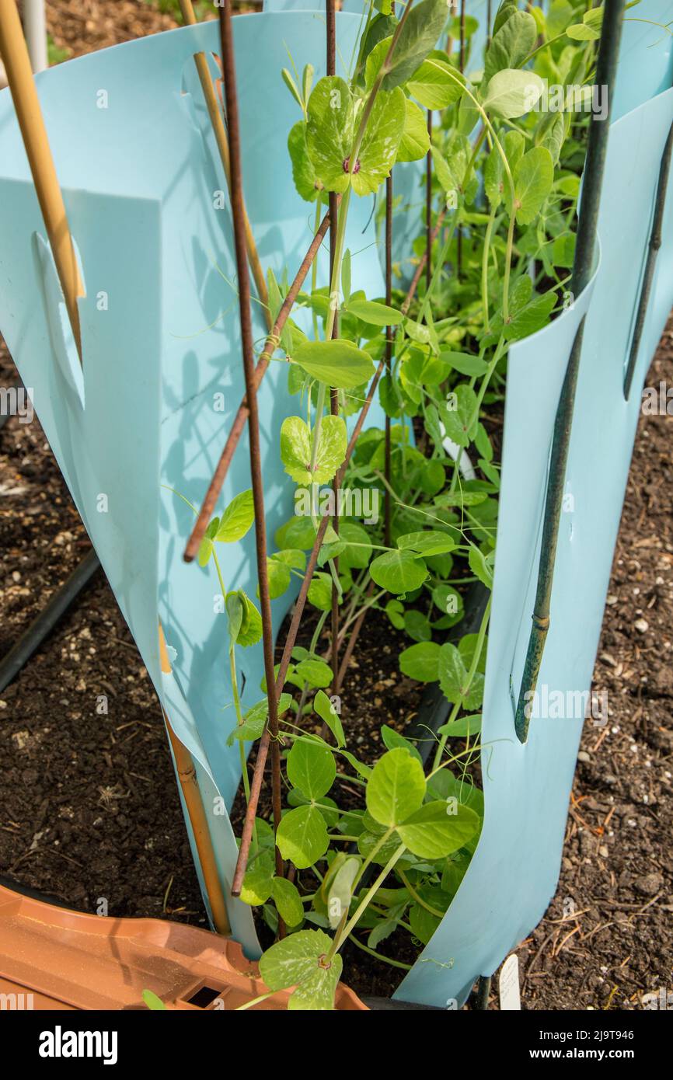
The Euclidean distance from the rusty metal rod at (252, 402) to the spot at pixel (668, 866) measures 24.6 in.
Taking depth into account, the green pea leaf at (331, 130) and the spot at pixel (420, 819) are 17.7 in apart.
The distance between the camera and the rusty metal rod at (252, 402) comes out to 32.1 in.
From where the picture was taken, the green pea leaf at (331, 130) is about 36.2 in away.
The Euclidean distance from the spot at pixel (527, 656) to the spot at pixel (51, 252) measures 15.8 in.
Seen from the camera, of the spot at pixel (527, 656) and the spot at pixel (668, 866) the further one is the spot at pixel (668, 866).
